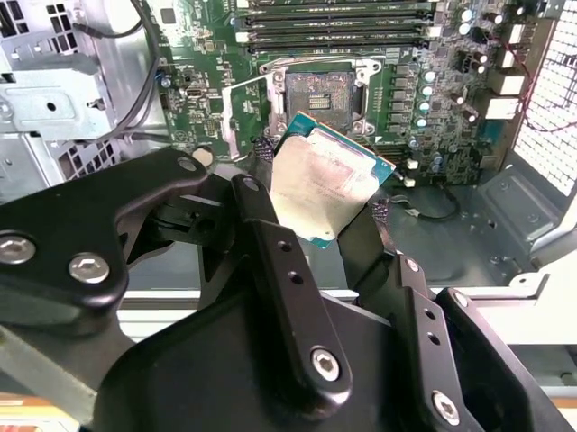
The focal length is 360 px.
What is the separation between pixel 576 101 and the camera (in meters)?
0.231

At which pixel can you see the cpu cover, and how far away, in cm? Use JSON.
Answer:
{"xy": [245, 112], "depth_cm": 32.6}

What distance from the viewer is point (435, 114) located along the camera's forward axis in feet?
1.057

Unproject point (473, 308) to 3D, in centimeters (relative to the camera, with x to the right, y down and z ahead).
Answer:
(5.7, 2.9, 10.8)

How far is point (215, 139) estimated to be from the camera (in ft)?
1.122

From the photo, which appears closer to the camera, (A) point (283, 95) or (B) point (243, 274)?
(B) point (243, 274)

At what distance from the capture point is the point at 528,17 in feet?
0.872

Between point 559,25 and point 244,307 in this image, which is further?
point 559,25

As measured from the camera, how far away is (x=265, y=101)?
1.047 feet

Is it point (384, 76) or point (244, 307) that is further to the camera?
point (384, 76)

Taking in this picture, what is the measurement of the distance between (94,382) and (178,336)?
14 mm

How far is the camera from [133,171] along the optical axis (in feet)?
0.294

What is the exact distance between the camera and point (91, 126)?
251 millimetres

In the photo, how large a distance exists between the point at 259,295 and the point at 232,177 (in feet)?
0.163

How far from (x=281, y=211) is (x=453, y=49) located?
0.777ft

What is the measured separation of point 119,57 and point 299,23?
162 millimetres

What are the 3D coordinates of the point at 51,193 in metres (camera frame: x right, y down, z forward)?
(-0.047, -0.004, 0.071)

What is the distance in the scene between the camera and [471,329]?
0.326 ft
